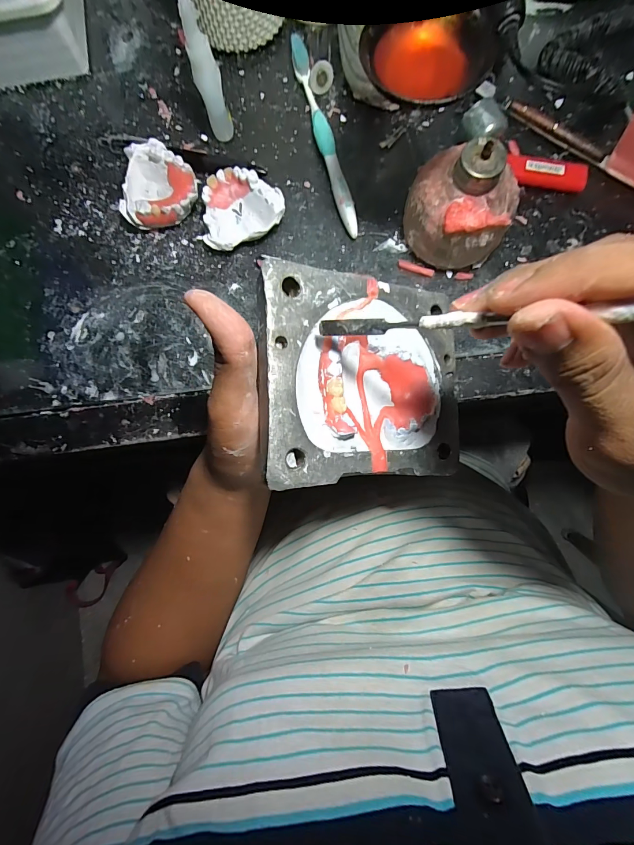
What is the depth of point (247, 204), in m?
0.269
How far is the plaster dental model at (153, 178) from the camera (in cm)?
28.6
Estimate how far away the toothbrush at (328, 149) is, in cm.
30.1
